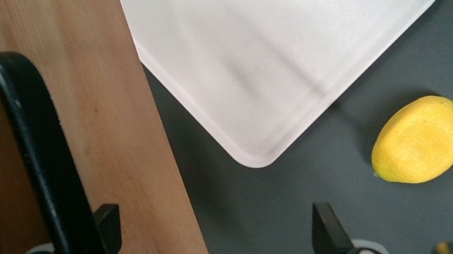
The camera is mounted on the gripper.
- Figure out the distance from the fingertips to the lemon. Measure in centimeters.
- 18.9 centimeters
